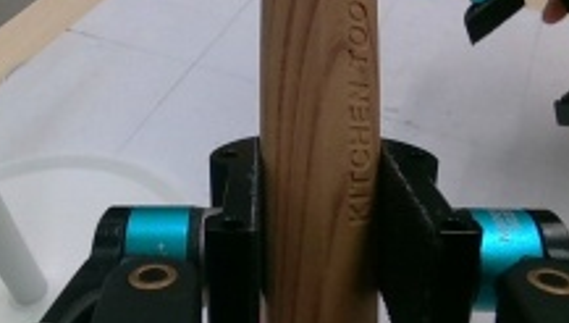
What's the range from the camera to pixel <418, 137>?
~41.1cm
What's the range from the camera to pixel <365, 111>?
~8.5cm
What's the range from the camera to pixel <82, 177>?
~36.6cm
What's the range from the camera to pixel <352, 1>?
~8.4cm
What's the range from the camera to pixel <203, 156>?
~39.5cm
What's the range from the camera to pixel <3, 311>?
~29.9cm
